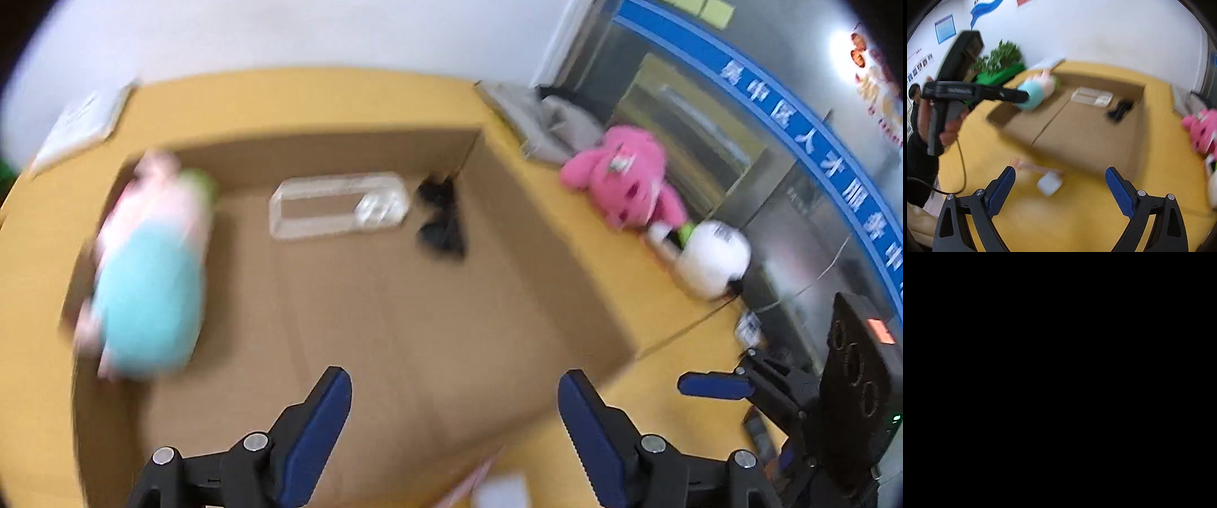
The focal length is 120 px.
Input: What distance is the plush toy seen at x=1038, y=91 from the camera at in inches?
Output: 15 in.
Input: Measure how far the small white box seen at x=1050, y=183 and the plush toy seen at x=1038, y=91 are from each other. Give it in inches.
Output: 12 in.
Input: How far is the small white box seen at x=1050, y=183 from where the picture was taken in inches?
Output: 9 in.
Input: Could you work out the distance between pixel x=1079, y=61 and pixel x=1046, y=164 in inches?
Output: 33 in.
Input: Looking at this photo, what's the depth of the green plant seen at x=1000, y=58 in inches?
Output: 36 in.
